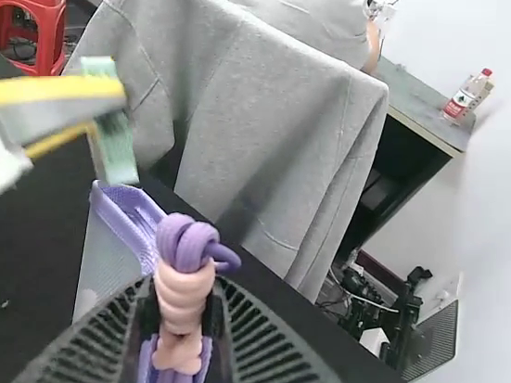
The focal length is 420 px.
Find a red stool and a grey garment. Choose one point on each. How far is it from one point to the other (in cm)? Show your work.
Red stool: at (42, 13), depth ≈ 122.3 cm
Grey garment: at (276, 121), depth ≈ 71.8 cm
Offset across the image ≈ 73.3 cm
Depth offset = 122.3 - 71.8 = 50.5 cm
Total distance = √(offset across the image² + depth offset²) = √(73.3² + 50.5²) = 89.0 cm
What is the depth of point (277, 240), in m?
0.81
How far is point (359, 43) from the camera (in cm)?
83.4
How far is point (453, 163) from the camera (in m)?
1.58
